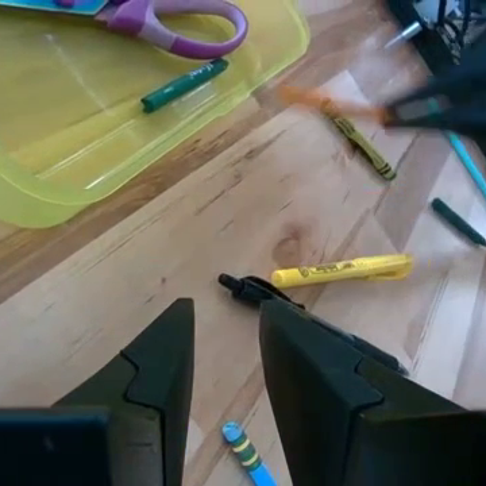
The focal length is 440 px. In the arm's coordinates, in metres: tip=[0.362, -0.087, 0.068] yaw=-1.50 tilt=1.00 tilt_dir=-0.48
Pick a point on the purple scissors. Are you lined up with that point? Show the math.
Purple scissors: pixel (141, 24)
Where the gripper would land if it went straight down: (104, 364)
Error right in the image ≈ -0.006 m (as if seen from straight overhead; perspective puts the point's pixel right of the landing spot)
Error up in the image ≈ 0.158 m
Image right, in the arm's axes = (cos(yaw), sin(yaw)) = (cos(-1.50), sin(-1.50)) = (0.071, -0.997)
Image up, in the arm's axes = (-sin(yaw), cos(yaw)) = (0.997, 0.071)
Move = error right × image right + error up × image up = -0.006 × (0.071, -0.997) + 0.158 × (0.997, 0.071) = (0.157, 0.017) m
Target = tip + move = (0.362, -0.087) + (0.157, 0.017) = (0.519, -0.070) m
Length of the move = √(0.157² + 0.017²) = 0.158 m
Lined up (within 0.02 m)? 0.158 ≥ 0.02, so no
